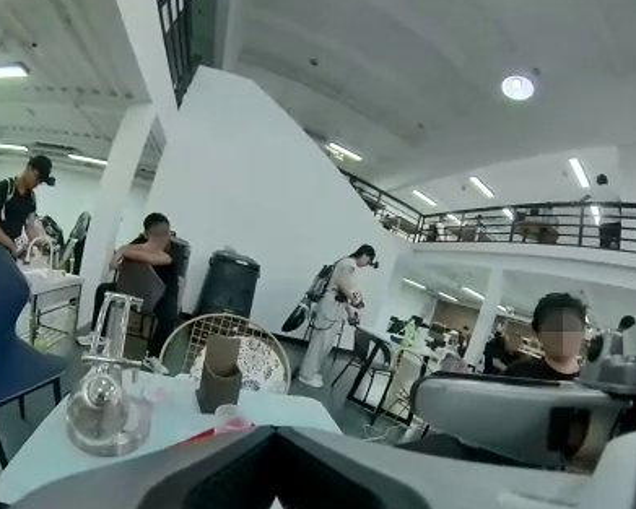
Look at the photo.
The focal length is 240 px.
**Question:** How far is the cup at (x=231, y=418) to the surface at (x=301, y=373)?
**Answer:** 2.15 metres.

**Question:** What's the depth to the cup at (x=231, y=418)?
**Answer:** 0.35 metres.

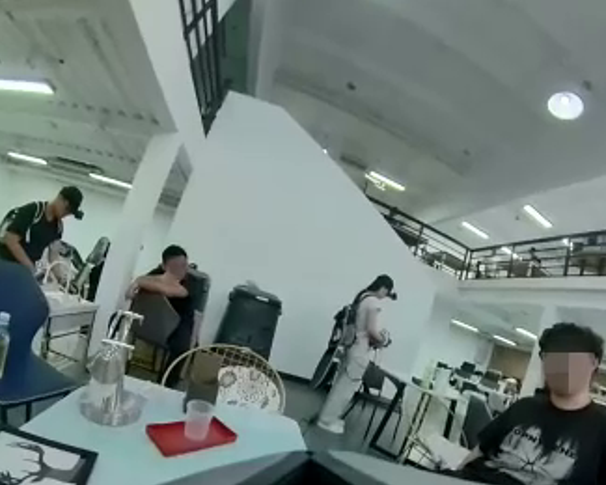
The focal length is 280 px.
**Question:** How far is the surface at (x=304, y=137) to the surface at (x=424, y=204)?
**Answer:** 4.27 metres.

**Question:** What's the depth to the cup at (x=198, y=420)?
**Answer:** 0.51 metres.

